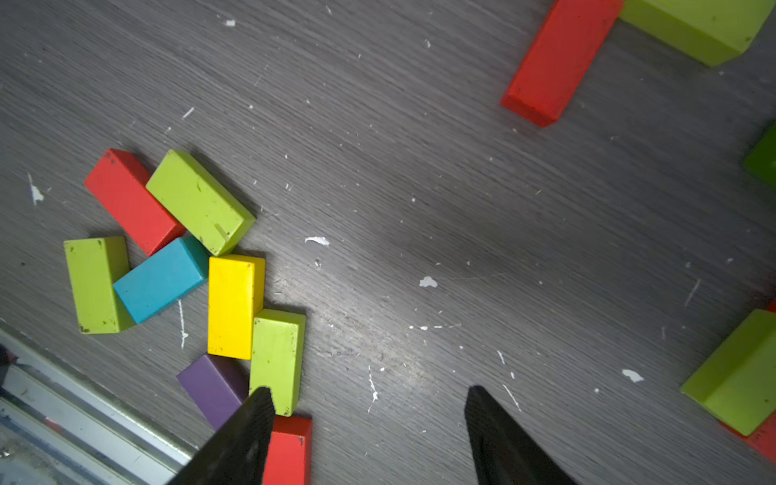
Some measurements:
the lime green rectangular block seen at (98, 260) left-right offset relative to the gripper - Left 18.1 cm
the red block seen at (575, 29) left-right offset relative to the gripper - Right 9.7 cm
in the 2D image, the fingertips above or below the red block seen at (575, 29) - Below
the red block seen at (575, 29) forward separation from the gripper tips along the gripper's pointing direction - 10.1 cm
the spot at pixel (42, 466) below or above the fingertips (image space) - Below
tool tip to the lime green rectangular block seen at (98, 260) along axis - 9.0 cm
